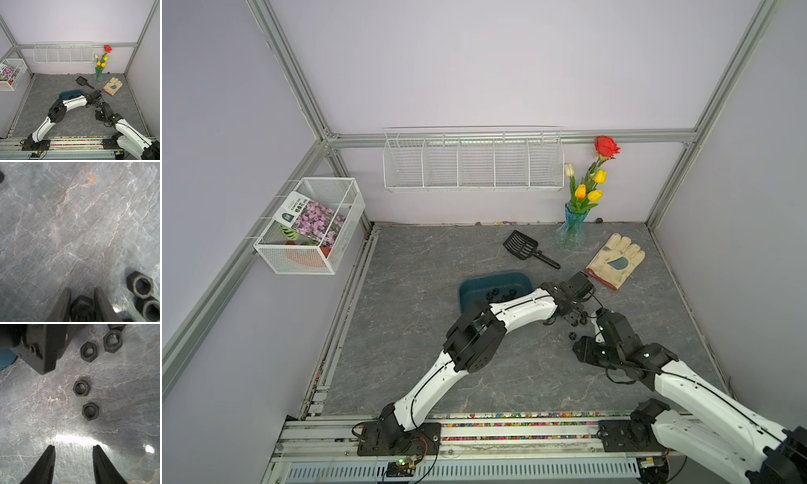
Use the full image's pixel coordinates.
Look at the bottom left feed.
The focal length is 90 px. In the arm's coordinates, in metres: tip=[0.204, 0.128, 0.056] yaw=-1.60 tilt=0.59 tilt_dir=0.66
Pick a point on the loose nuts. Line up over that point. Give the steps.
Loose nuts: at (90, 410)
Where the gripper would land: (85, 434)
Offset right in the picture ≈ 0.009 m
Offset up in the picture ≈ 0.033 m
Picture right, in the arm's axes = (cos(yaw), sin(yaw)) = (cos(-1.60), sin(-1.60)) = (-0.029, -1.000)
Picture up, in the arm's axes = (-sin(yaw), cos(yaw)) = (1.000, -0.029)
Move = offset right · picture right + offset up · picture up = 0.009 · (-0.029, -1.000) + 0.033 · (1.000, -0.029) = (0.033, -0.010) m
New position = tip + move = (0.204, 0.128) + (0.033, -0.010) = (0.237, 0.118) m
Distance to move = √(0.033² + (-0.010)²) = 0.034 m
Lined up to begin with (within 0.02 m)? 0.034 ≥ 0.02, so no
